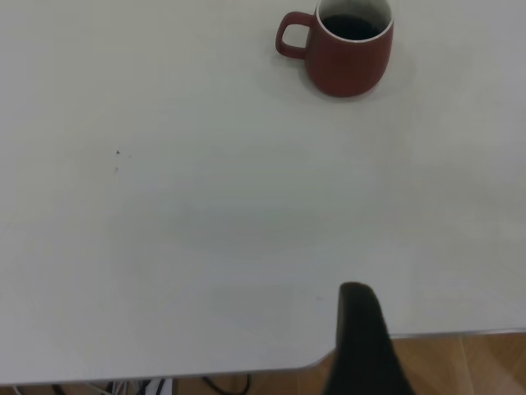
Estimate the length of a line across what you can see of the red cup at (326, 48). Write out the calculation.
Physical span ≈ 12.8 cm
Opposite edges: (276, 48), (390, 48)
Apparent span = 390 - 276 = 114 px
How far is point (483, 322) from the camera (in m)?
0.458
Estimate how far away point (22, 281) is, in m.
0.479
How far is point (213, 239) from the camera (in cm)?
49.3
